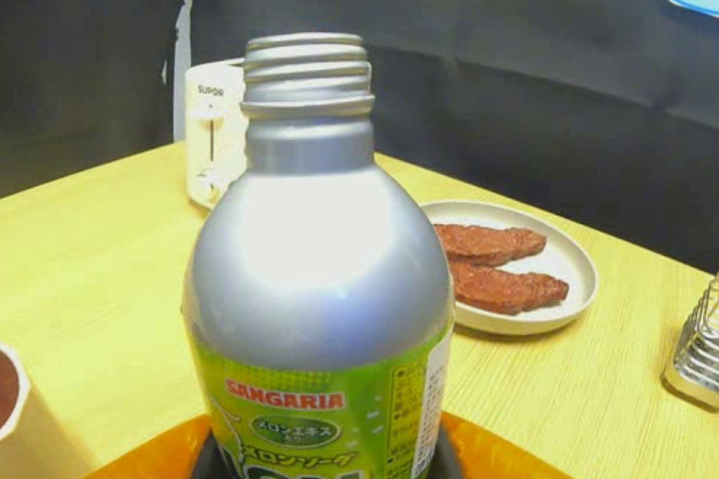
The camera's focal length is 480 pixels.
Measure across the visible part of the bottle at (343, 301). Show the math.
True size ≈ 5.6 cm
Endpoints: (190, 336), (452, 278)
Size in pixels = √((452 - 190)² + (336 - 278)²) = 268 px
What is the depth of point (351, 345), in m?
0.084
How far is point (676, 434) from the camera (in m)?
0.236
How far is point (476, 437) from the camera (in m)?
0.124
